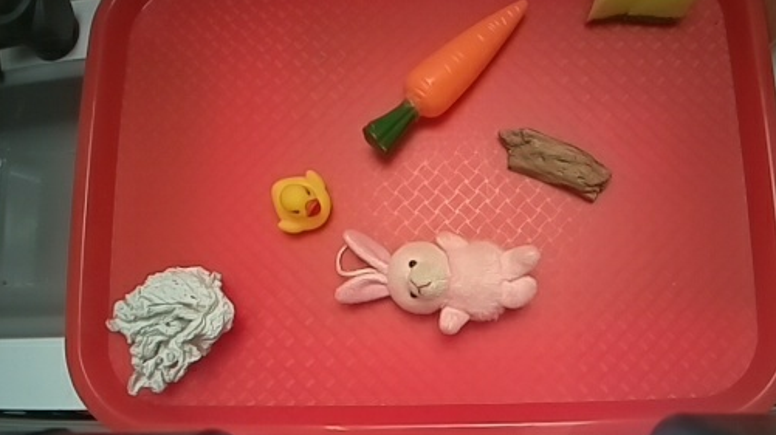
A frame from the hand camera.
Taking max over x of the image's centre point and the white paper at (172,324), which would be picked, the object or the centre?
the centre
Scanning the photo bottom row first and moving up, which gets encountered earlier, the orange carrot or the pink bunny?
the pink bunny
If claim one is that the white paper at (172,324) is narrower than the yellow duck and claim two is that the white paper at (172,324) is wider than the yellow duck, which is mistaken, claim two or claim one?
claim one
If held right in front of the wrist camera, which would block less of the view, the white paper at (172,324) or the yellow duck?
the yellow duck
